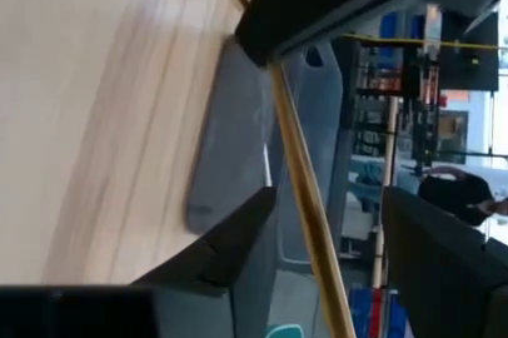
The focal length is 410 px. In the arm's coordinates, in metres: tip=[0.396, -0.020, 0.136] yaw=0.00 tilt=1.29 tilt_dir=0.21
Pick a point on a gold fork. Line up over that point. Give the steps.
Gold fork: pixel (307, 198)
Going straight down, the gripper lands at: (303, 196)
Error right in the picture: about 0.003 m
Error up in the picture: about -0.001 m
Picture right, in the arm's axes = (cos(yaw), sin(yaw)) = (cos(0.00), sin(0.00)) = (1.000, 0.000)
Picture up, in the arm's axes = (-sin(yaw), cos(yaw)) = (0.000, 1.000)
Move = error right * picture right + error up * picture up = 0.003 * (1.000, 0.000) + (-0.001) * (0.000, 1.000) = (0.003, -0.001) m
New position = tip + move = (0.396, -0.020) + (0.003, -0.001) = (0.399, -0.021) m
Distance to move = sqrt(0.003^2 + (-0.001)^2) = 0.003 m
Lined up before the move (within 0.02 m)? 0.003 < 0.02, so yes
